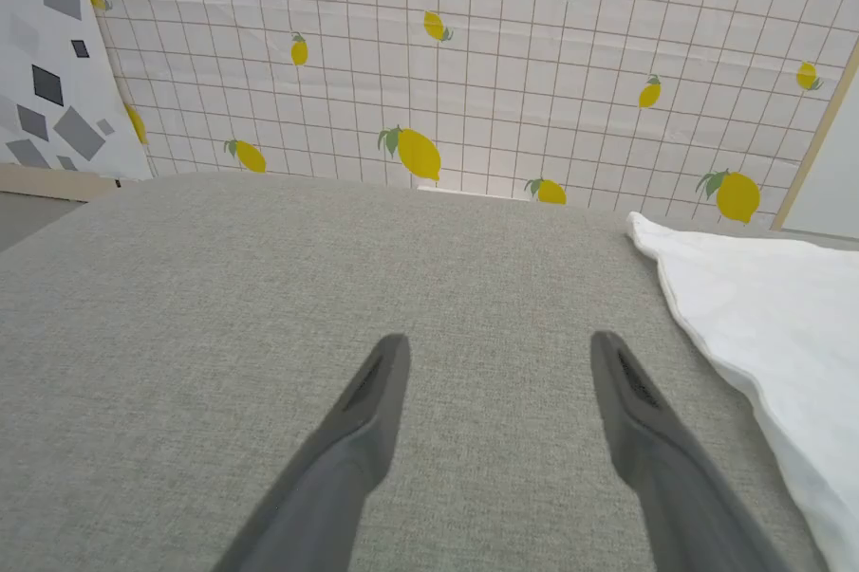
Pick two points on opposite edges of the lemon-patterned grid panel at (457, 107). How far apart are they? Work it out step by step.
True span ~ 124.2 cm
Endpoints: (135, 107), (828, 107)
Span in the image = 828 - 135 = 693 px
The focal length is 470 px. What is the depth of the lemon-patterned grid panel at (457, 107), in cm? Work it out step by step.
Distance = focal length * true span / span in the image = 470 * 124.2 / 693 = 84.2 cm
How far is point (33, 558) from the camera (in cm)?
14.6
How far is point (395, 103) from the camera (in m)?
0.82
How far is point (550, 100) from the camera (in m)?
0.79
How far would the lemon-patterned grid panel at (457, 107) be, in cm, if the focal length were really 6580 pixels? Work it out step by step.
Distance = focal length * true span / span in the image = 6580 * 124.2 / 693 = 1179.3 cm
